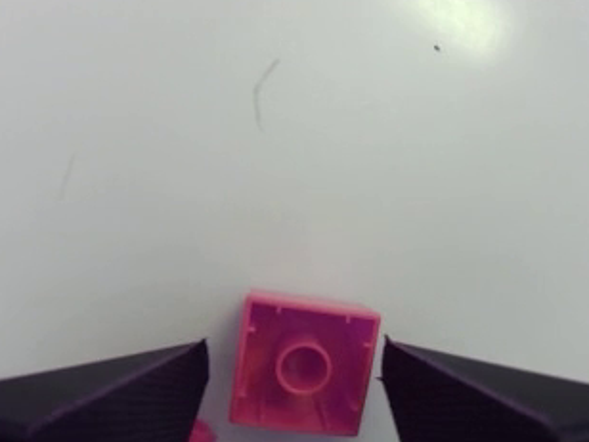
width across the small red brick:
33 millimeters
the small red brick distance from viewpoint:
101 millimeters
